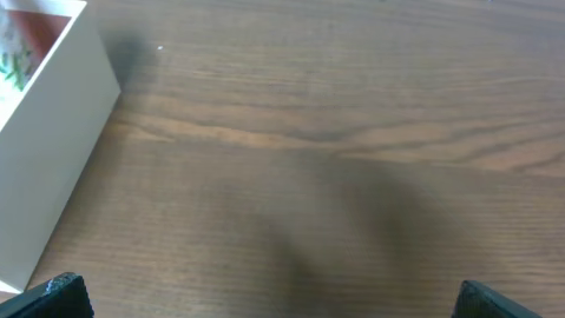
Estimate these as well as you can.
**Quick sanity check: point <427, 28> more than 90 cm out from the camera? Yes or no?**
no

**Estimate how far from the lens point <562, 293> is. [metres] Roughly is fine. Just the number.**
0.26

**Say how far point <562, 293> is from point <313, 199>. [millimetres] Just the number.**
180

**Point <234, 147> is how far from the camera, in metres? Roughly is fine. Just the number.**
0.32

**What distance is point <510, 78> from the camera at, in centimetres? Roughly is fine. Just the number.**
39

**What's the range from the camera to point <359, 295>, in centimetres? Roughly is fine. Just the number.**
26

